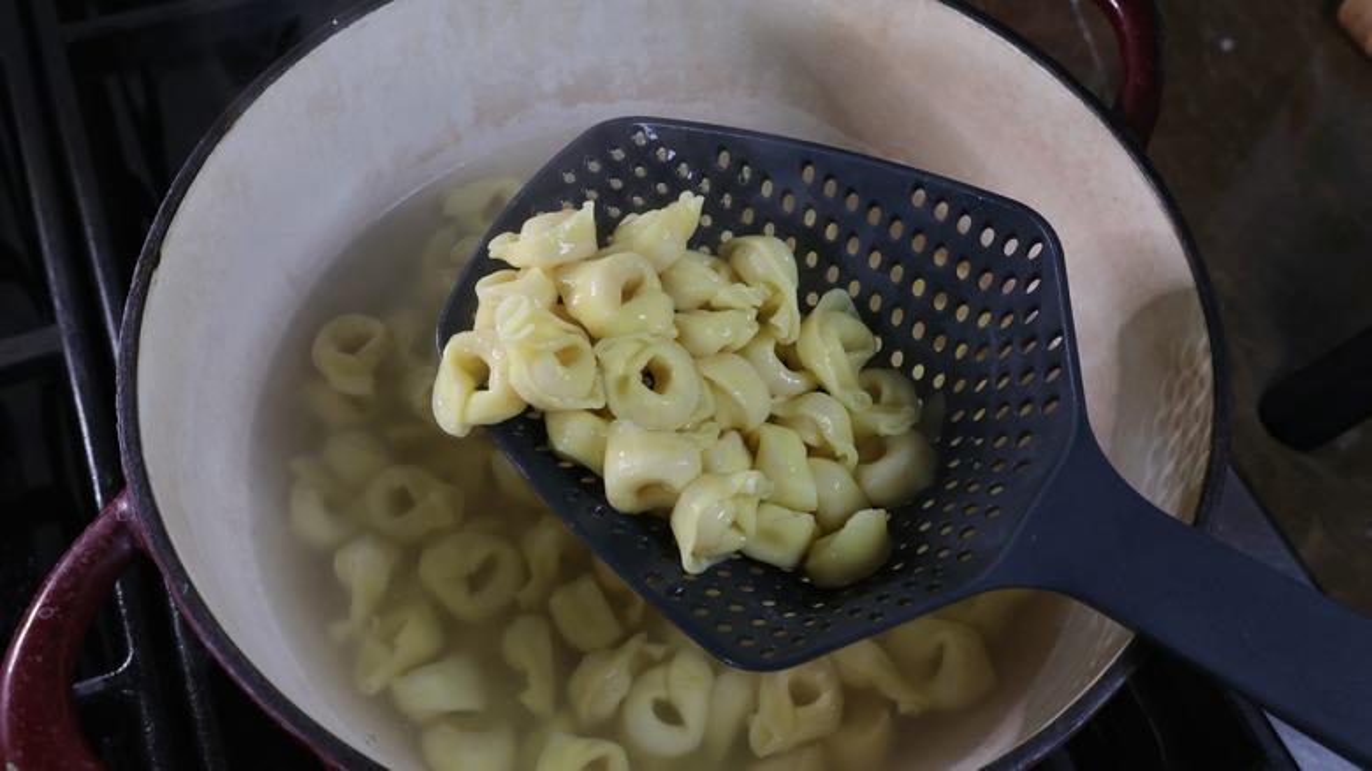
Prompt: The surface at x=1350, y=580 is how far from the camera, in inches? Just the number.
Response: 21.6

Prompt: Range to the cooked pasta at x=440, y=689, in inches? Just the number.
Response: 18.4

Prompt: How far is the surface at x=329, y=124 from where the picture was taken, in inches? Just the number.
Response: 20.1

